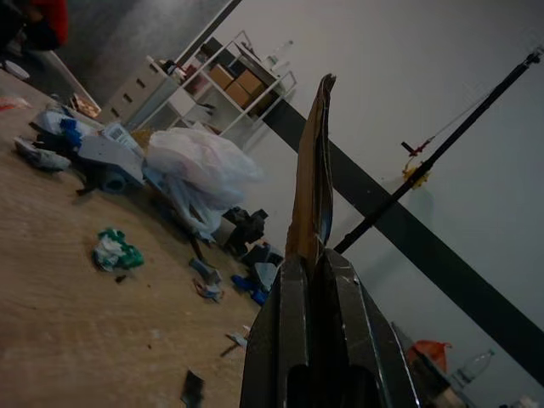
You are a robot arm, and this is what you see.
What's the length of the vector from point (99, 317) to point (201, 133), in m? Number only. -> 0.377
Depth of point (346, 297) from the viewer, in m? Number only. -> 0.077
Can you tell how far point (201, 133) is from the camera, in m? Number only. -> 0.586
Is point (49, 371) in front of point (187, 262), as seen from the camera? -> yes
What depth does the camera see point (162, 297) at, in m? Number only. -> 0.369
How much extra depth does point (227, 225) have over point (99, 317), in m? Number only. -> 0.409
